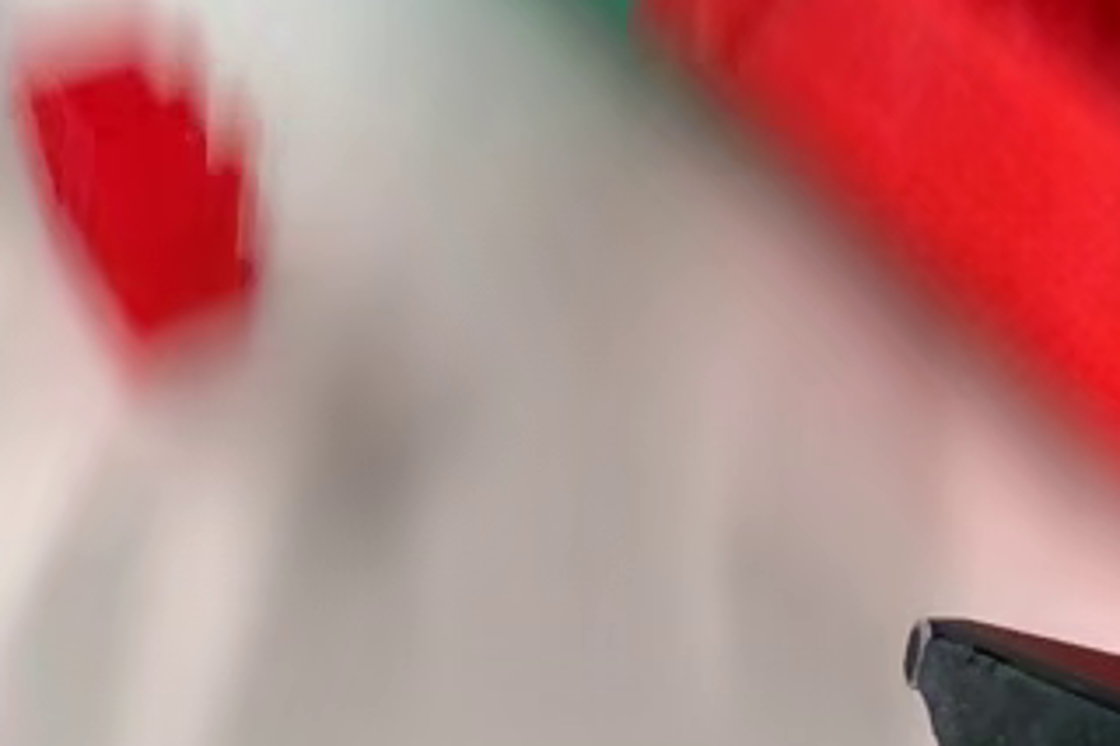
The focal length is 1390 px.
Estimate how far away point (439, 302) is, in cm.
20.1
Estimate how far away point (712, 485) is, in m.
0.18
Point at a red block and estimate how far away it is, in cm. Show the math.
Pixel: (148, 190)
Edges: (97, 57), (207, 323)
Size in the image = sqrt((207 - 97)^2 + (323 - 57)^2) = 288 px
Actual size: about 3.7 cm
Depth = focal length * actual size / size in the image = 1390 * 3.7 / 288 = 17.9 cm
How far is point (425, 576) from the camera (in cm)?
17.7
